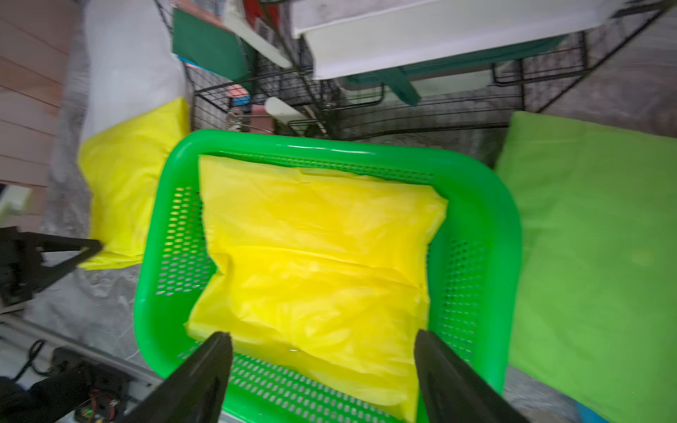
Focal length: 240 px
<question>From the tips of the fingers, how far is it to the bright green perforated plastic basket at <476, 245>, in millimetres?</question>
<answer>Estimated at 177 mm.</answer>
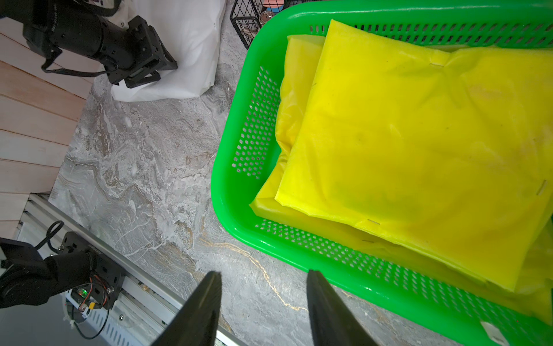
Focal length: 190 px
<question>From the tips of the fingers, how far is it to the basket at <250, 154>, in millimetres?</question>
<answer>Estimated at 182 mm.</answer>
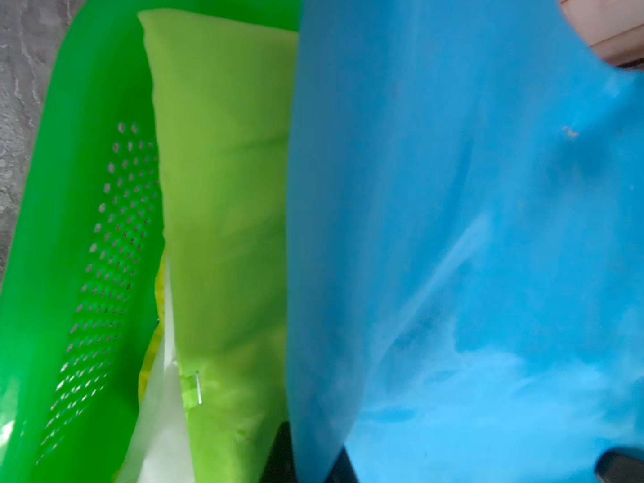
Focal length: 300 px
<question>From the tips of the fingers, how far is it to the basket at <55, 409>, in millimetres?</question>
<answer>Estimated at 101 mm.</answer>
